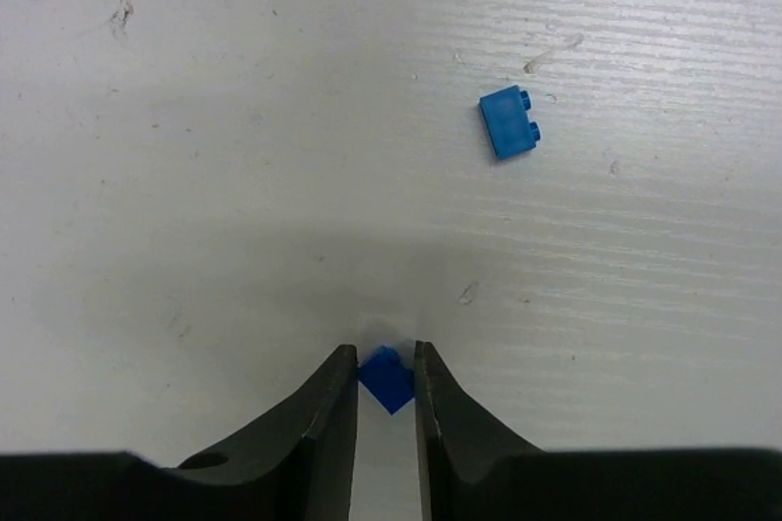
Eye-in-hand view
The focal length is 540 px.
How long is the tiny blue cube @ (514, 134)?
A. 0.6 inches
B. 1.3 inches
C. 5.7 inches
D. 2.7 inches

A.

How far does the tiny blue cube @ (514, 134) lie from the point of view of this shot?
A. 2.8 inches
B. 5.2 inches
C. 1.5 inches

B.

